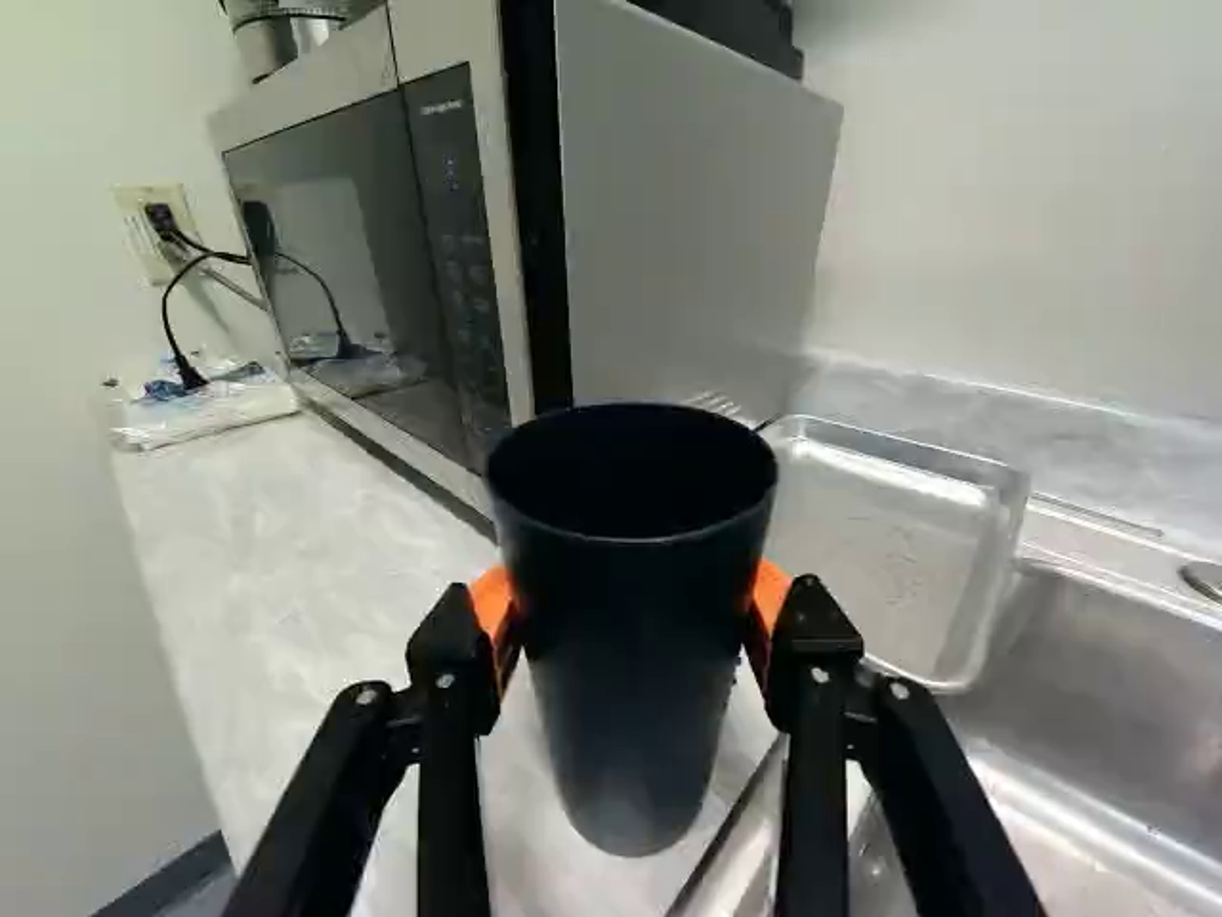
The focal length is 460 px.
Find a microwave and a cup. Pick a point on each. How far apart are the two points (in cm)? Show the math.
Microwave: at (520, 209), depth ~ 20.5 cm
Cup: at (631, 507), depth ~ 17.9 cm
Gap in the image plane ~ 14.2 cm
Depth gap = 20.5 - 17.9 = 2.6 cm
Total distance = sqrt(gap in the image plane**2 + depth gap**2) = sqrt(14.2**2 + 2.6**2) = 14.4 cm
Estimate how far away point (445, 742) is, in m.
0.103
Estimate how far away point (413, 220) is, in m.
0.258
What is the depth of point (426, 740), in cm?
10.3
